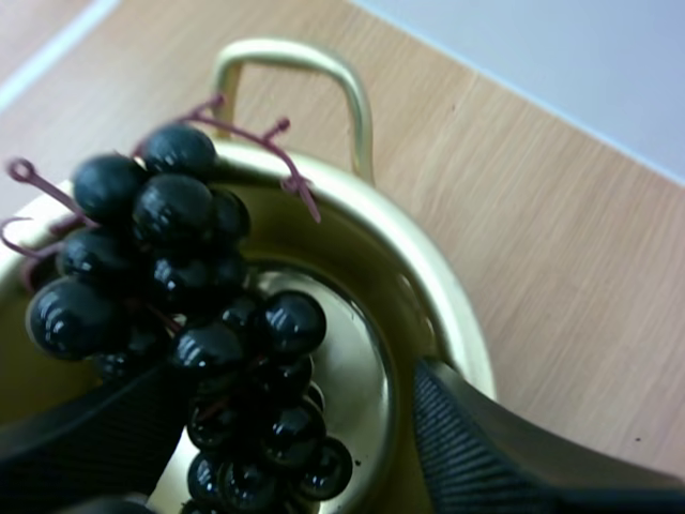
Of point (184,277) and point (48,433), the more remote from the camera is point (184,277).
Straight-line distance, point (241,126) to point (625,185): 19.5 centimetres.
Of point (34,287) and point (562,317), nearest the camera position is point (34,287).
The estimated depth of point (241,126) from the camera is 21.7 centimetres.
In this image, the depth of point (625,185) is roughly 20.0 centimetres.
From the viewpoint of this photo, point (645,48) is 22.0 centimetres away.
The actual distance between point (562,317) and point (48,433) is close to 18.6 centimetres.
